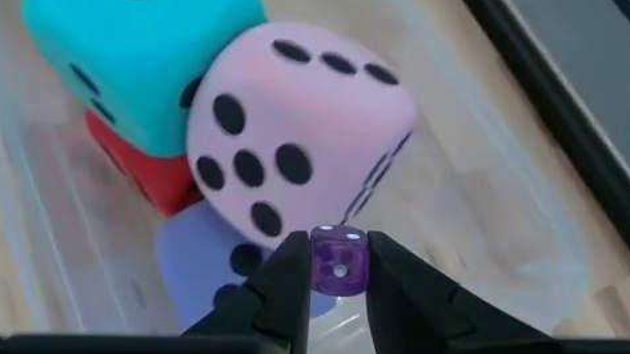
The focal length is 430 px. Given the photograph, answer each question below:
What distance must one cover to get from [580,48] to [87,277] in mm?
1799

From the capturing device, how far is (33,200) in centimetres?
29.1

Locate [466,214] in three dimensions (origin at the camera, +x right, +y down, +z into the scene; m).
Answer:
(0.114, 0.029, 0.333)

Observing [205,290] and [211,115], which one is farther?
[205,290]

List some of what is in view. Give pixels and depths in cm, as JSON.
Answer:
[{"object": "lavender die", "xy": [189, 260], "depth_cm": 21.5}, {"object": "small purple die", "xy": [338, 260], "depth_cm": 10.1}]

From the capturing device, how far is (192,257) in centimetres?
21.5

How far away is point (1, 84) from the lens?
319 millimetres

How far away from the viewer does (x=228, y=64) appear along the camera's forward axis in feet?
0.544

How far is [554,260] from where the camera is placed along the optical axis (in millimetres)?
329

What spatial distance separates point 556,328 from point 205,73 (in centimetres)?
29.4

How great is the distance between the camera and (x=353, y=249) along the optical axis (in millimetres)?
101

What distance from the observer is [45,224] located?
11.31 inches

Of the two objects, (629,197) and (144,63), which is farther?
(629,197)

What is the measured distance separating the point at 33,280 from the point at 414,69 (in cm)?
32.8

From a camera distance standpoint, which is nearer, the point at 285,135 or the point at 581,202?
the point at 285,135

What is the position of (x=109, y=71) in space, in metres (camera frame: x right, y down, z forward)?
(-0.077, -0.040, 0.159)

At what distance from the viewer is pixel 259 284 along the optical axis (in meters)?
0.075

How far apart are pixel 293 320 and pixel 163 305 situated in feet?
0.801
